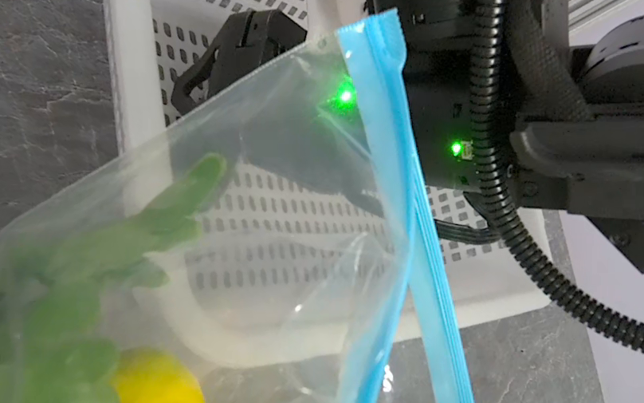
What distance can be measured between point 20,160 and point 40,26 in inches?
3.05

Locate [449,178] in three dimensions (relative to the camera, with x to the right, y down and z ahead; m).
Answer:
(0.052, -0.008, 0.217)

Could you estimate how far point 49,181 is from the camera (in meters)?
0.29

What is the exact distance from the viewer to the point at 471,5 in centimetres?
18.9

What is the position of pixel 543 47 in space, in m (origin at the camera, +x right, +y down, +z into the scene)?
(0.076, -0.049, 0.184)

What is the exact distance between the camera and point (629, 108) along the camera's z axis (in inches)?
6.85

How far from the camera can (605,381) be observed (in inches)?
28.91

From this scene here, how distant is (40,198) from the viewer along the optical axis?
28.1 centimetres

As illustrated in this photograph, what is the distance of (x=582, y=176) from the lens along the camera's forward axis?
0.18 metres

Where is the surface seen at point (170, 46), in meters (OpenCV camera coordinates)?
(-0.099, -0.095, 0.361)

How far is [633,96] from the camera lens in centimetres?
17.6

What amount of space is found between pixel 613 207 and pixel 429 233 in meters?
0.09

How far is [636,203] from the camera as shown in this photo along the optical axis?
17.6 cm

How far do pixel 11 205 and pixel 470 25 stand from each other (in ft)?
0.75

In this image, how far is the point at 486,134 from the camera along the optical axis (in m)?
0.20
